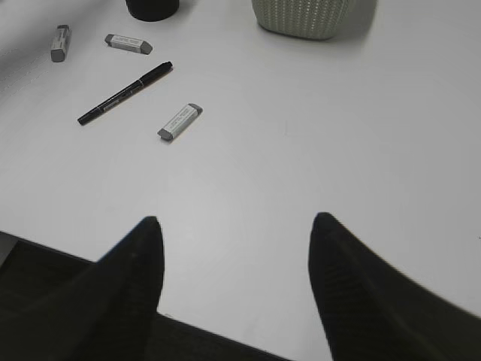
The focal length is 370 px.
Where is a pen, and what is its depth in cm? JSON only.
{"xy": [164, 68], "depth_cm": 48.2}
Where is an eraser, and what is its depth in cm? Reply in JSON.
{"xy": [124, 43], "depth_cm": 50.5}
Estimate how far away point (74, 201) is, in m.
0.39
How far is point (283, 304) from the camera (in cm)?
33.1
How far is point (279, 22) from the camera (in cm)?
50.4
